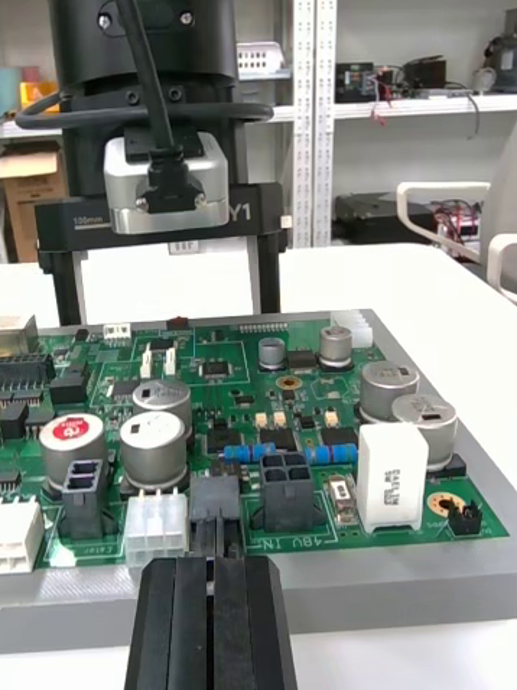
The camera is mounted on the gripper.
Is the camera closer to the point at (419, 403) than to the white relay block at (389, 477)? Format: JSON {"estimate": false}
Tell which is farther away: the point at (28, 380) or the white connector at (153, 526). Format: JSON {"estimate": "point at (28, 380)"}
Let me know the depth of the point at (106, 39). (Unit: millimetres) A rough figure will do. Format: JSON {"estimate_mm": 221}
What is the distance between the point at (106, 39) and the white connector at (153, 526), measured point to point in millimetres? A rough figure will do. Format: JSON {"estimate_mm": 192}
Looking from the camera, how much further away is the point at (319, 152) than the point at (135, 461) in millimetres? A rough figure will do. Format: JSON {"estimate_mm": 2076}
I'm wondering how far the point at (23, 601) is from the white relay block at (389, 477). (Unit: millimetres) A rough figure will do. Format: JSON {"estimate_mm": 88}
The point at (477, 3) or the point at (23, 601), farther from camera? Format: JSON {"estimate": "point at (477, 3)"}
Tell me the distance between the point at (477, 3) and the point at (28, 380). (Unit: millimetres) A rough figure will do. Format: JSON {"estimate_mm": 2938}
